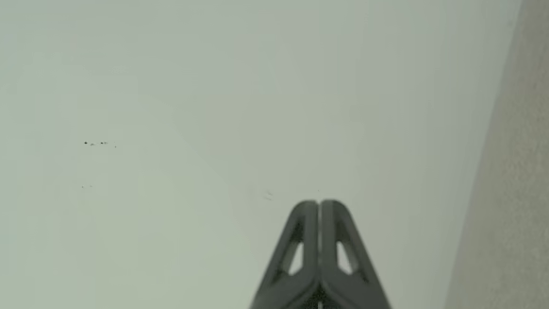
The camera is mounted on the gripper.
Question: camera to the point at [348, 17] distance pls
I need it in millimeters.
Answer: 553

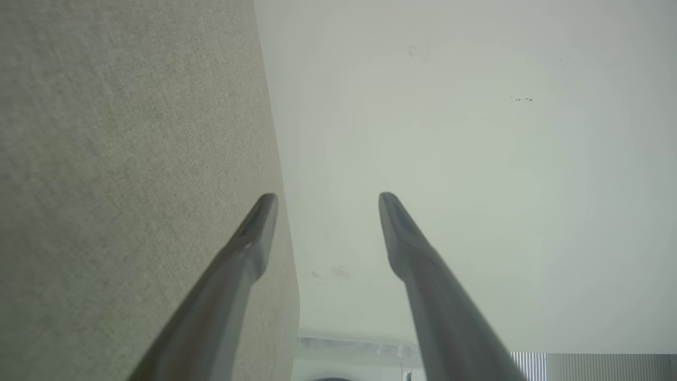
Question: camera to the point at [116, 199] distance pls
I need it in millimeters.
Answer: 134

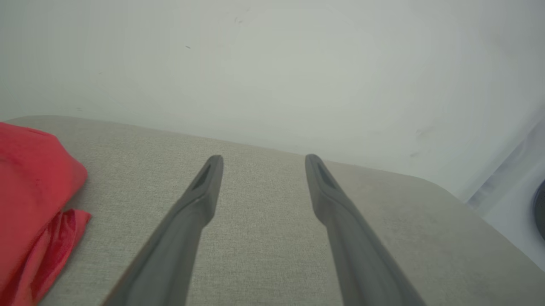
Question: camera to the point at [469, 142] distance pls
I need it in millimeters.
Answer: 801

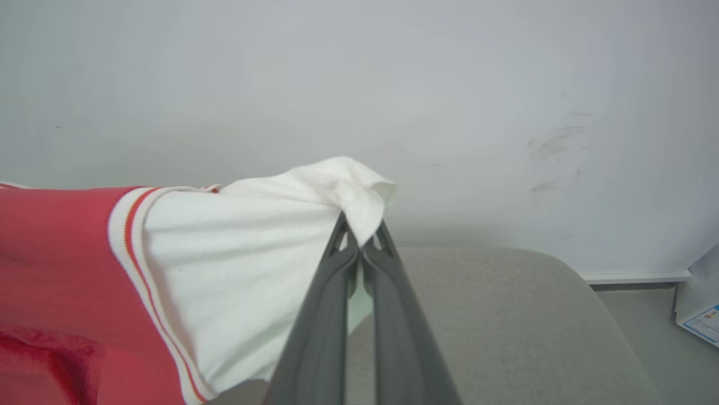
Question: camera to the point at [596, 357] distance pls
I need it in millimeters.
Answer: 301

